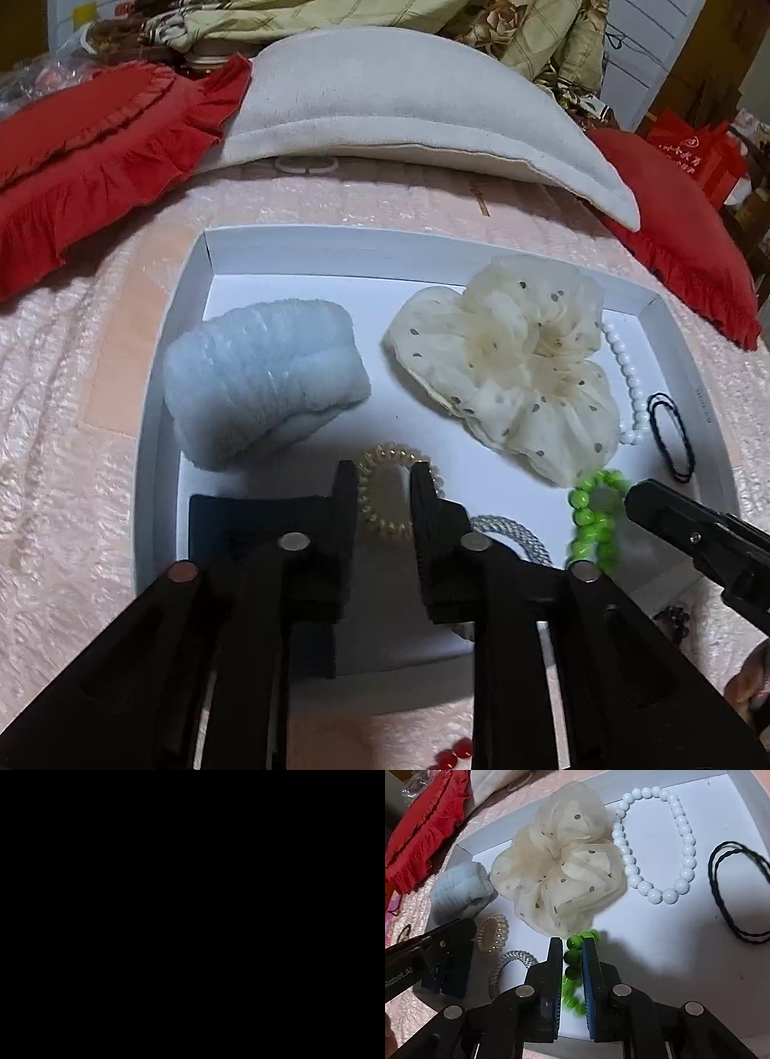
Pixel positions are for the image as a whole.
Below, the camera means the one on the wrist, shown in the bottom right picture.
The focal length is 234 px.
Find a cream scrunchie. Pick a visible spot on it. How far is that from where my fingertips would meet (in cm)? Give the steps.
Where the fingertips would meet: pixel (568, 950), depth ≈ 12.9 cm
Cream scrunchie: pixel (561, 863), depth ≈ 16.3 cm
Ahead = object depth − fingertip depth = 16.3 − 12.9 = 3.4 cm
Right of the fingertips ≈ -0.5 cm
Down from the fingertips ≈ -5.2 cm
Distance = √(ahead² + right² + down²) = √(3.4² + (-0.5)² + (-5.2)²) = 6.2 cm
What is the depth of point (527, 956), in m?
0.18
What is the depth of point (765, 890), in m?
0.11
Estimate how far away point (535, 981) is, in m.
0.09
